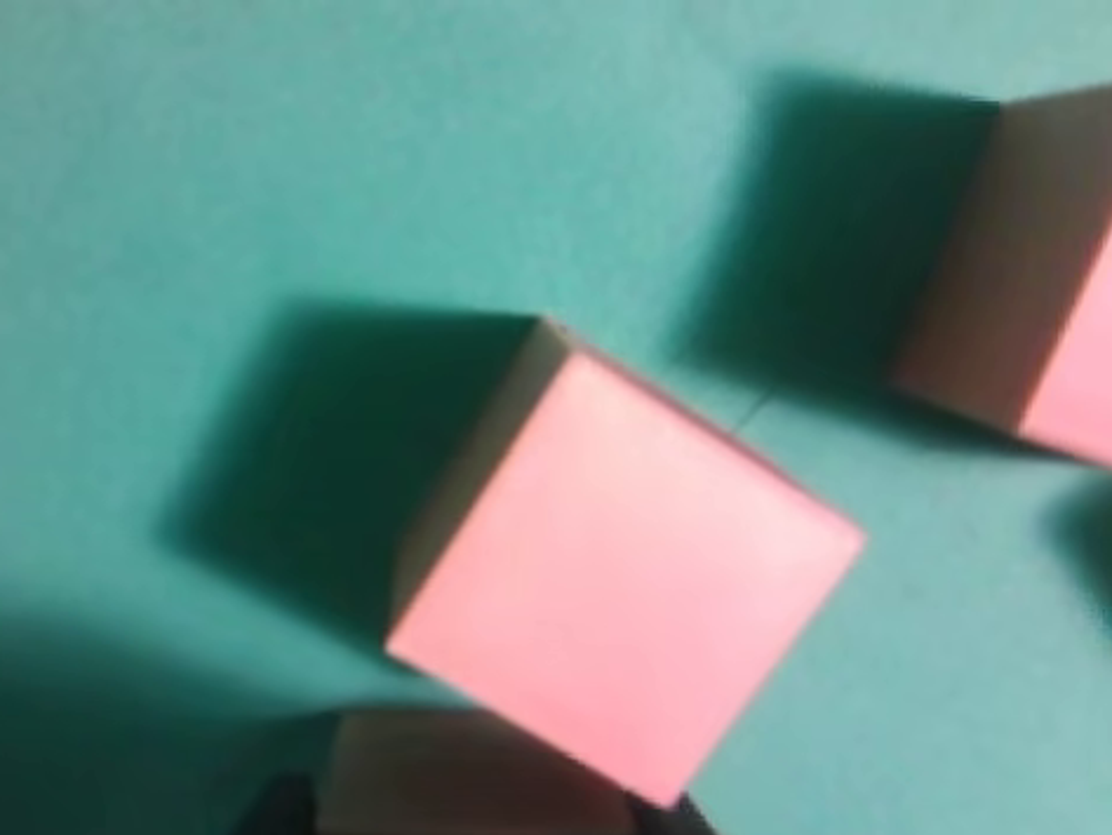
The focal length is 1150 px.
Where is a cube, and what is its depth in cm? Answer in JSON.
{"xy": [610, 575], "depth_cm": 9.7}
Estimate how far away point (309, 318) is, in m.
0.121
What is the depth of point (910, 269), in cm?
12.1
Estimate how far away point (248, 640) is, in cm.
12.9
